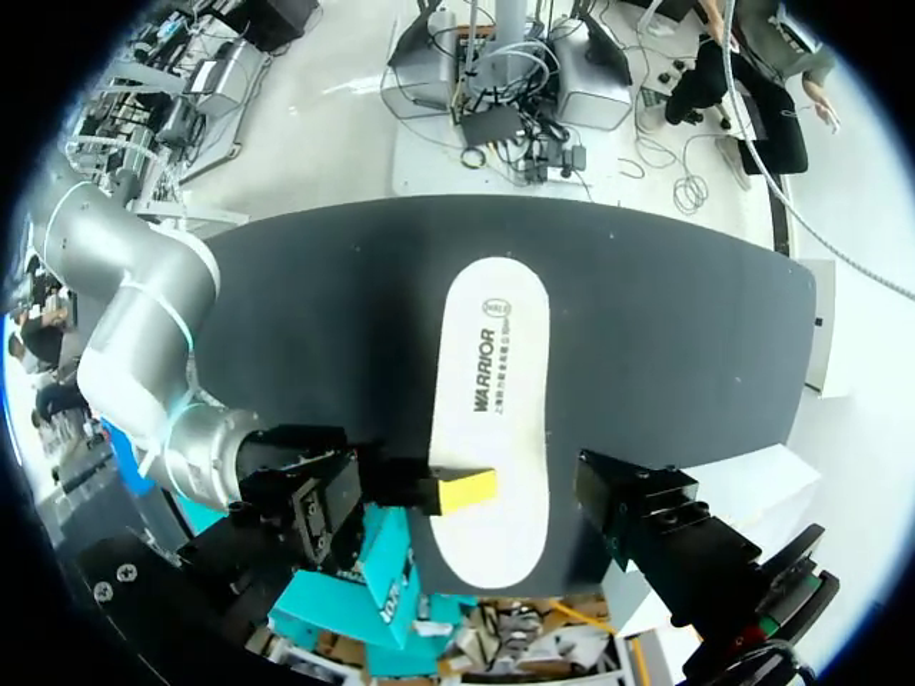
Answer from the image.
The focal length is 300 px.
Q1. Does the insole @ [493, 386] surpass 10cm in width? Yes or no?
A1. No

